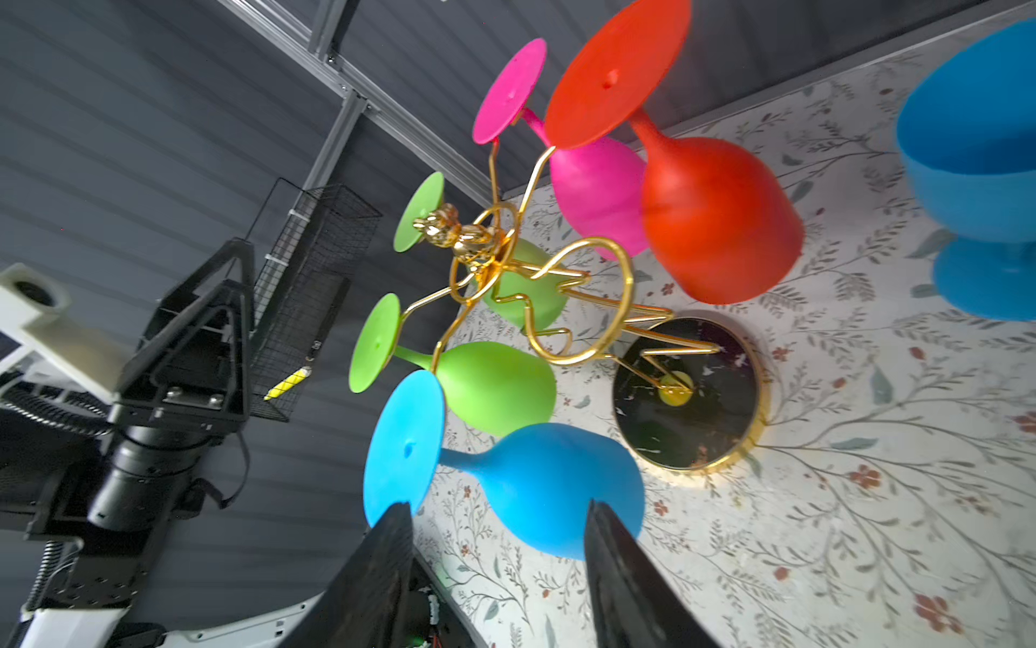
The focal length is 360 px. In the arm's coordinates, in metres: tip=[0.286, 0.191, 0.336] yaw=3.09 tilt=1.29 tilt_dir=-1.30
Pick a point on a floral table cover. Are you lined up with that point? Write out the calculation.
Floral table cover: at (861, 536)
Where the gripper would land if lowered straight down: (815, 587)
Offset right in the picture ≈ 0.042 m
Offset up in the picture ≈ 0.026 m
Picture right, in the arm's axes = (cos(yaw), sin(yaw)) = (cos(3.09), sin(3.09)) = (-0.999, 0.052)
Picture up, in the arm's axes = (-sin(yaw), cos(yaw)) = (-0.052, -0.999)
Move = offset right × picture right + offset up × picture up = 0.042 × (-0.999, 0.052) + 0.026 × (-0.052, -0.999) = (-0.043, -0.024) m
Goal = tip + move = (0.286, 0.191) + (-0.043, -0.024) = (0.243, 0.167) m
Distance to move = √((-0.043)² + (-0.024)²) = 0.049 m
Lined up (within 0.02 m)? 0.049 ≥ 0.02, so no
